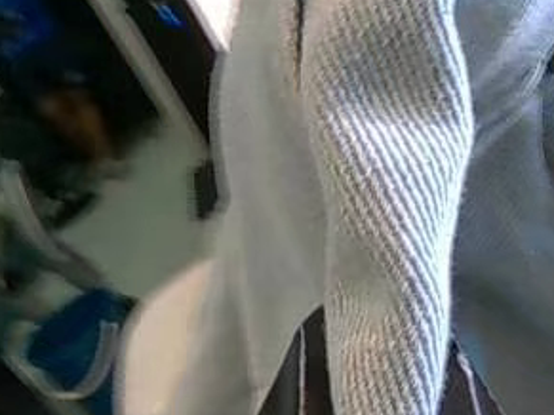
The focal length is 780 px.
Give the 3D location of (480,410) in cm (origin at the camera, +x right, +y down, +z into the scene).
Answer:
(2.1, 2.1, 7.9)

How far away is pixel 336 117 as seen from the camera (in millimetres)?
78

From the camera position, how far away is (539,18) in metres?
0.097

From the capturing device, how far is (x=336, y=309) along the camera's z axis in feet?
0.260

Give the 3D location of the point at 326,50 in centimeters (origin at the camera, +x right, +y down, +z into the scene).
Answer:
(0.5, -1.7, 8.1)

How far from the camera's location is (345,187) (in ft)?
0.251

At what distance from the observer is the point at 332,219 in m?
0.079

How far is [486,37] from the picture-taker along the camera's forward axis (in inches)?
3.69

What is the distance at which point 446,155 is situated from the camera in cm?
7.6

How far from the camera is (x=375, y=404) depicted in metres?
0.072
